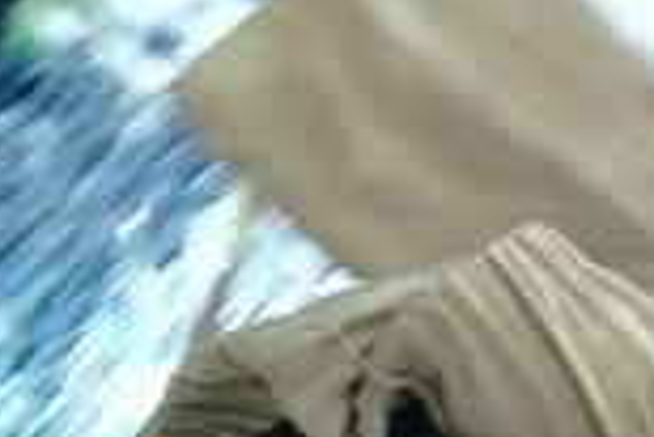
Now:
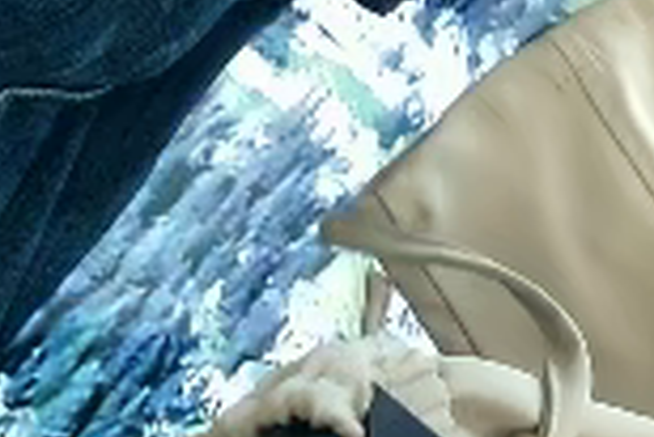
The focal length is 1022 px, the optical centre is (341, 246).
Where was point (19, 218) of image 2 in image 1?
out of view
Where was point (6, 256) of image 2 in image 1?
out of view
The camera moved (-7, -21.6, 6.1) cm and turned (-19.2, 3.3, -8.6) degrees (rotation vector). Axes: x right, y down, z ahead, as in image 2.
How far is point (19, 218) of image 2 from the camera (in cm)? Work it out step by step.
Match in image 1: out of view, so can't triangulate
Depth ≈ 27.3 cm
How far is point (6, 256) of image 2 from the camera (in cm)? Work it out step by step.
Match in image 1: out of view, so can't triangulate
Depth ≈ 27.3 cm
